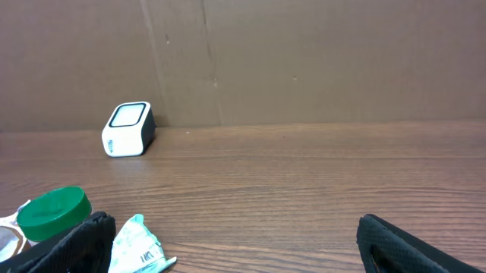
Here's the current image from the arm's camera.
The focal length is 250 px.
Please report the left/right offset of the green-lidded jar from the gripper. Measure in centimetres. Answer: left: 20.4
Estimate depth: the green-lidded jar. Measure in centimetres. Just the number. Answer: 27.4
